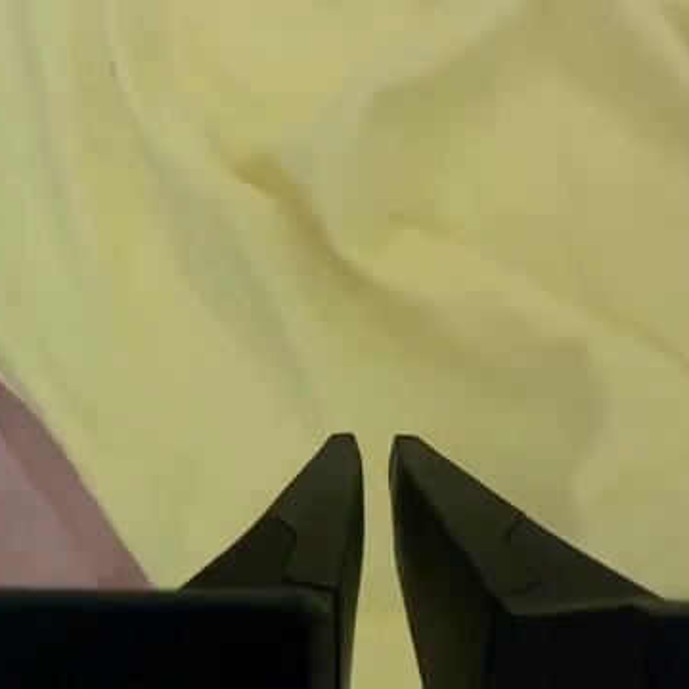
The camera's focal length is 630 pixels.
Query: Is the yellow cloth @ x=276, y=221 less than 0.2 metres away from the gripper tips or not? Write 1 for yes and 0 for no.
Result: 1
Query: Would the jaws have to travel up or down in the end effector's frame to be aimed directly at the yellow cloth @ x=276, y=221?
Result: up
